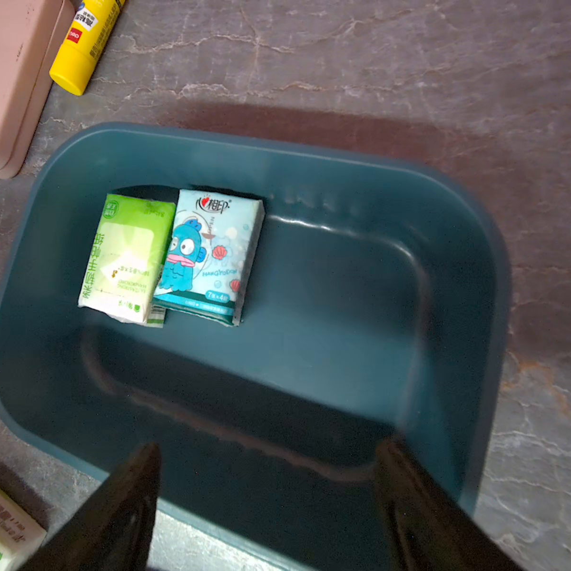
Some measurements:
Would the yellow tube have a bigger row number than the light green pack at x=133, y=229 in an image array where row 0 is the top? No
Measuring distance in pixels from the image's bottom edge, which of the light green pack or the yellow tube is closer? The light green pack
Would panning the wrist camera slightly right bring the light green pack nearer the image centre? No
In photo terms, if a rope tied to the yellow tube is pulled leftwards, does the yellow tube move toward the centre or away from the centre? Away from the centre
